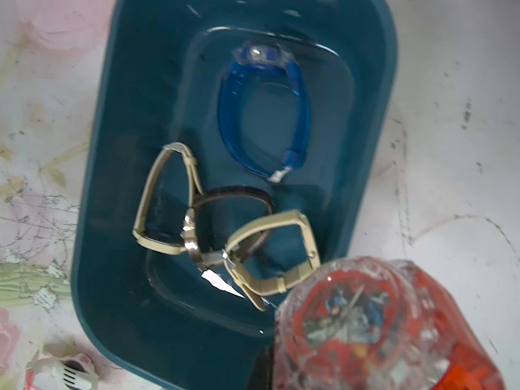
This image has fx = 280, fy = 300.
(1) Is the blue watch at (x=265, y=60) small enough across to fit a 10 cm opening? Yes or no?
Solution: yes
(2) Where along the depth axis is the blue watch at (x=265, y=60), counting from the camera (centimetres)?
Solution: It's 18.0 cm away.
